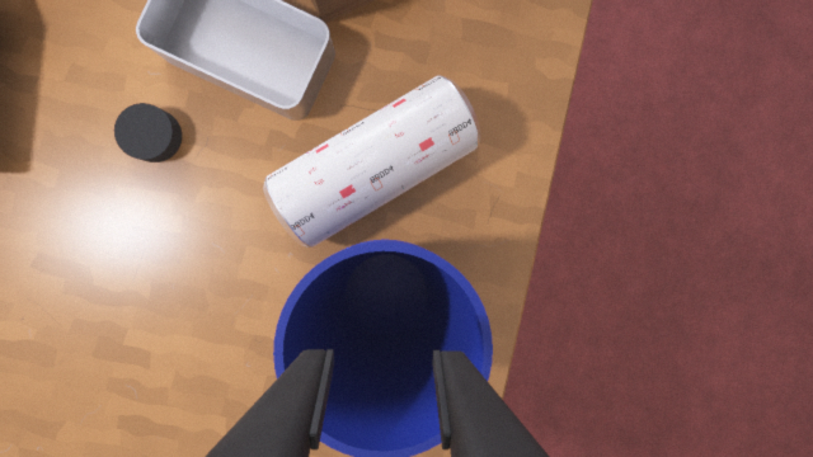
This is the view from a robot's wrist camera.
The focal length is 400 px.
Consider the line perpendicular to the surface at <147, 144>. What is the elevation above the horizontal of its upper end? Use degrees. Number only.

90

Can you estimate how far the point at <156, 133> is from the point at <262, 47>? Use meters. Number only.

0.093

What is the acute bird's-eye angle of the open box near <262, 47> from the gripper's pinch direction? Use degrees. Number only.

24

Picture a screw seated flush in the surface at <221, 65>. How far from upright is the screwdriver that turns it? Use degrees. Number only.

0

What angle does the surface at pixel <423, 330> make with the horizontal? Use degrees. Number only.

80

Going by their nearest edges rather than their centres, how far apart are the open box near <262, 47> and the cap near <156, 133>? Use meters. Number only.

0.032

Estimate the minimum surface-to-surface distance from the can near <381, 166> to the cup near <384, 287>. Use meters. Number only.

0.017

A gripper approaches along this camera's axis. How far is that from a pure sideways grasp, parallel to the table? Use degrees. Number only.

88

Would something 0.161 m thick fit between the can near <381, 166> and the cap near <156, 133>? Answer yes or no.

No

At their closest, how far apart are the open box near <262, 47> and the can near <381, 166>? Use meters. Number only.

0.030

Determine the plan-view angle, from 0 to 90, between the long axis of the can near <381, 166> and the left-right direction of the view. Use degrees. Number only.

31

